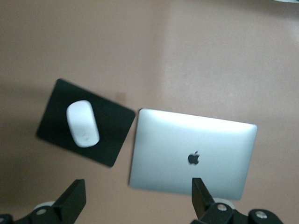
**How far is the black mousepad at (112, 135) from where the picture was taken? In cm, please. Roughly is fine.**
The camera is separated from the black mousepad at (112, 135) by 45 cm.

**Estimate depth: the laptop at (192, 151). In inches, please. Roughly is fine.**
The depth of the laptop at (192, 151) is 18 in.

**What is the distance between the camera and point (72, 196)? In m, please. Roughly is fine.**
The distance between the lens and point (72, 196) is 0.13 m.

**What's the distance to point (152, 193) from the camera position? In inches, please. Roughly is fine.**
Point (152, 193) lies at roughly 19 in from the camera.

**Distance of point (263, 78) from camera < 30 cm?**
no

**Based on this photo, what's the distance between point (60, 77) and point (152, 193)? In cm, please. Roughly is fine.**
From point (60, 77) to point (152, 193) it is 37 cm.

